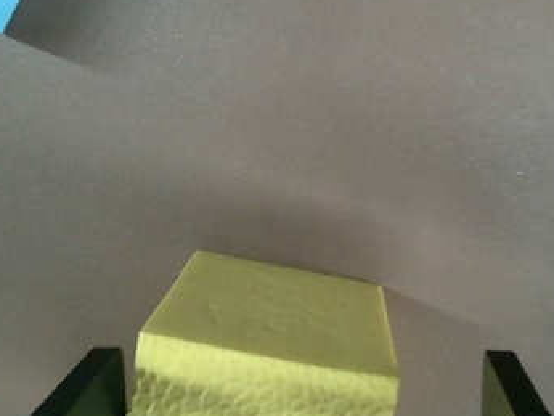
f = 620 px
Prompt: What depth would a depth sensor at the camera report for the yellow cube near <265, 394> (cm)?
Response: 14.5 cm

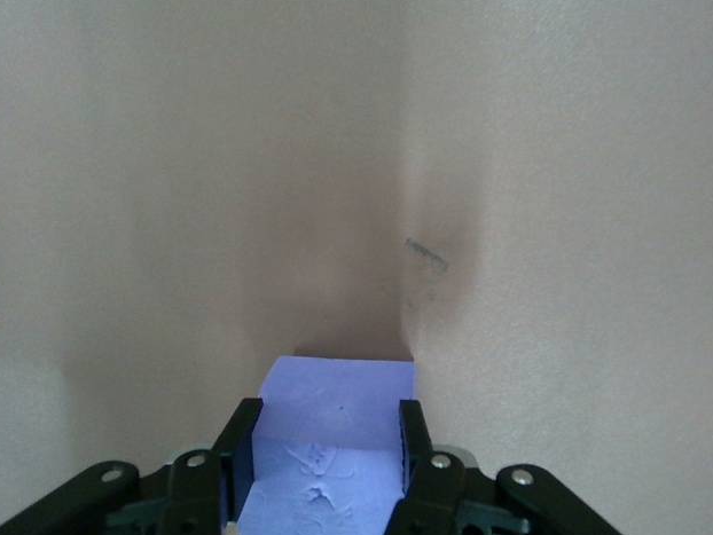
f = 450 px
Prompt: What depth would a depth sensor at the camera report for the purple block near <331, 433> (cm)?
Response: 14.0 cm

